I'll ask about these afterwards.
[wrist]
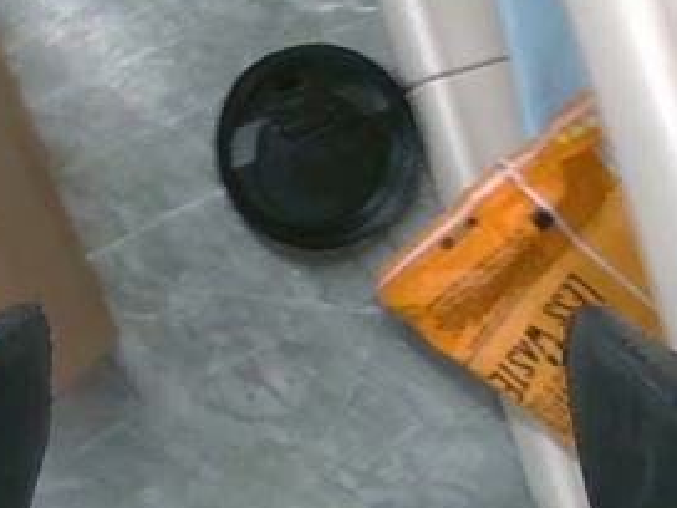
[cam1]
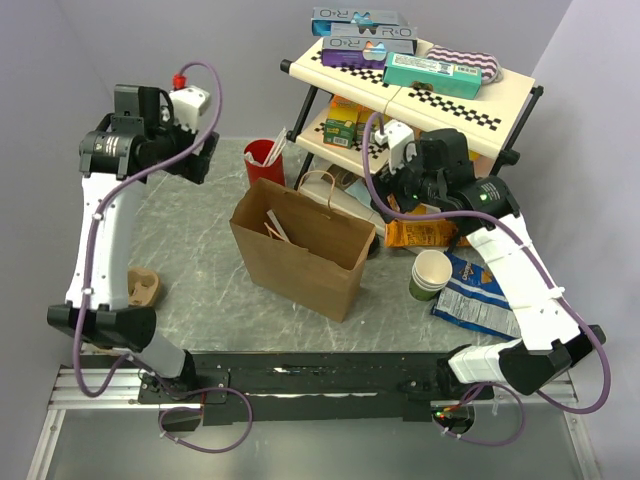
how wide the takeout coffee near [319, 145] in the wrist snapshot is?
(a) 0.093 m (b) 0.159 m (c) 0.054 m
a
